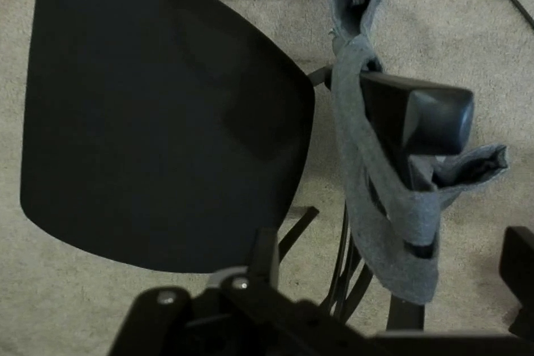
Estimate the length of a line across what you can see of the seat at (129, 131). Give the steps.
Physical size ≈ 43.4 cm
Endpoints: (24, 124), (308, 143)
Size in pixels = √((308 − 24)² + (143 − 124)²) = 285 px
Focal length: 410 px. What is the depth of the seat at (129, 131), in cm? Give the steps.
Depth = focal length × physical size / size in pixels = 410 × 43.4 / 285 = 62.4 cm
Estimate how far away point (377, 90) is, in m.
0.202
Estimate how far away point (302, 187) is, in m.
1.111
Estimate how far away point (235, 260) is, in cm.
67.9
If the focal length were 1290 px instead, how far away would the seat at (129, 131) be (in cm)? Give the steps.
Depth = focal length × physical size / size in pixels = 1290 × 43.4 / 285 = 196.4 cm
